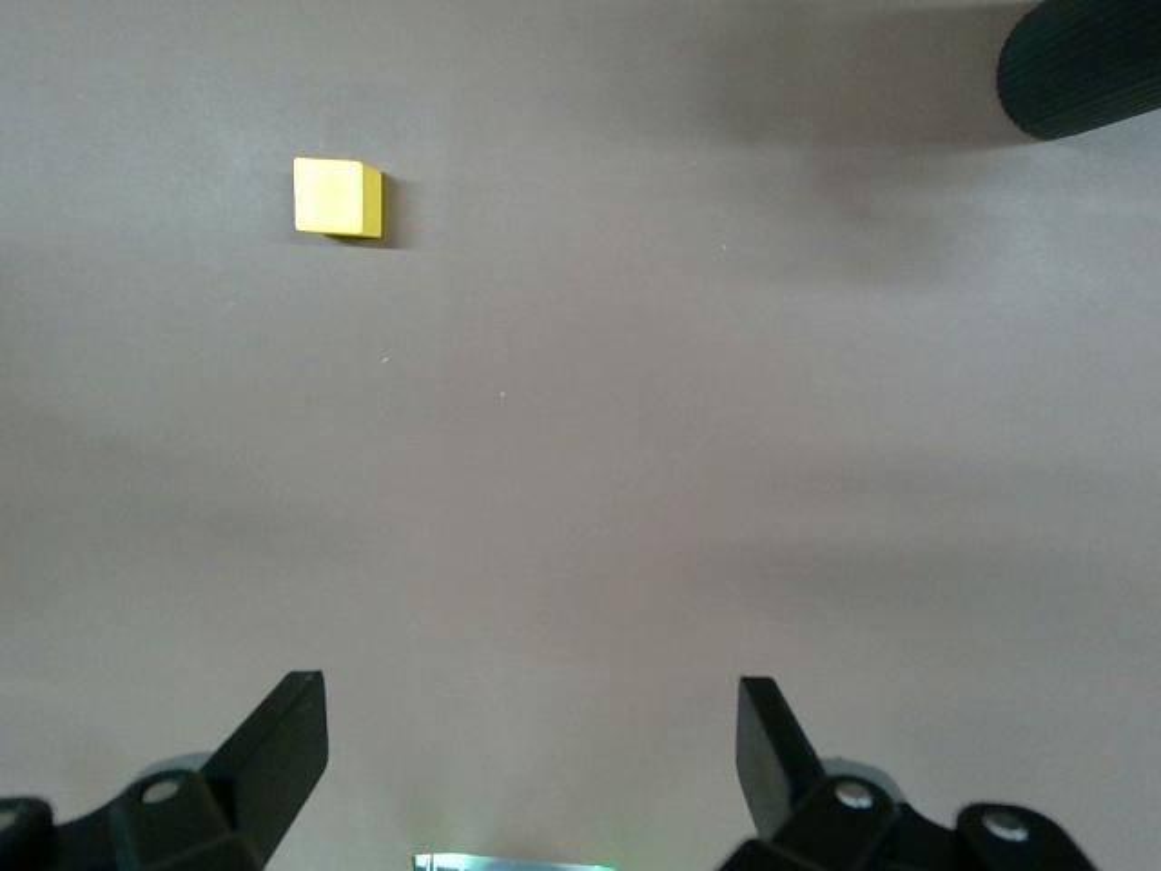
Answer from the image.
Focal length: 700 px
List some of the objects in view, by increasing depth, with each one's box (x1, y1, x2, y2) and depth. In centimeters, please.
dark green cylinder: [998, 0, 1161, 140]; 43.7 cm
yellow cube: [294, 158, 383, 238]; 48.8 cm

